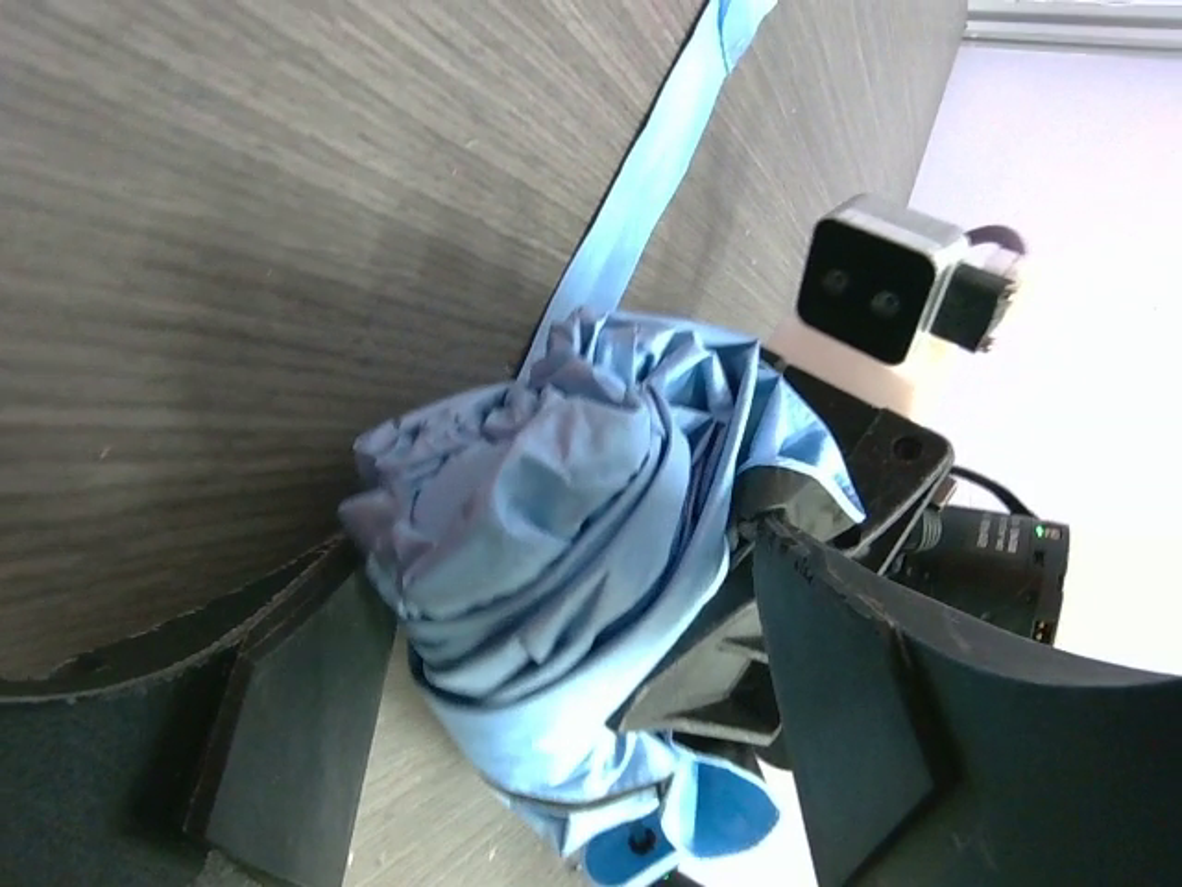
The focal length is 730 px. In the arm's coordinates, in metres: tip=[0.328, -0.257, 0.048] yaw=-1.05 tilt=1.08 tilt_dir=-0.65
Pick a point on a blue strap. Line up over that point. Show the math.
Blue strap: pixel (593, 285)
Where the gripper would land: (435, 485)
Offset right in the picture ~ 0.068 m
Offset up in the picture ~ 0.028 m
Picture right, in the arm's axes = (cos(yaw), sin(yaw)) = (cos(-1.05), sin(-1.05)) = (0.498, -0.867)
Picture up, in the arm's axes = (-sin(yaw), cos(yaw)) = (0.867, 0.498)
Move = offset right * picture right + offset up * picture up = 0.068 * (0.498, -0.867) + 0.028 * (0.867, 0.498) = (0.058, -0.045) m
Goal = tip + move = (0.328, -0.257) + (0.058, -0.045) = (0.386, -0.302) m
Length of the move = sqrt(0.058**2 + (-0.045)**2) = 0.073 m
Lined up before the move (within 0.02 m)? 0.073 >= 0.02, so no
